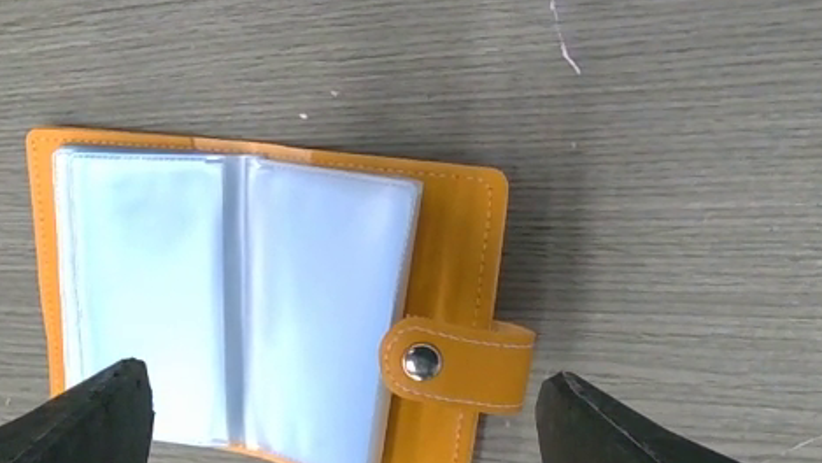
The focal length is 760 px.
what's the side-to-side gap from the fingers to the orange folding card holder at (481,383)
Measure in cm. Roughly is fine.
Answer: Right: 3 centimeters
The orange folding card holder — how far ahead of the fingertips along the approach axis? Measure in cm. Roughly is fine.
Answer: 2 centimeters
